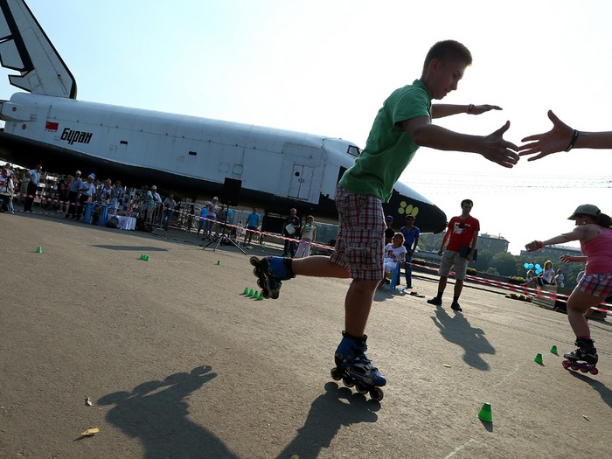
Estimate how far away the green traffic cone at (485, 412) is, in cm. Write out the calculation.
Edges: (485, 402), (485, 422)
Physical size: about 10.8 cm
Apparent size = 422 - 402 = 20 px
Focal length: about 390 px
Depth = focal length * physical size / apparent size = 390 * 10.8 / 20 = 210.6 cm
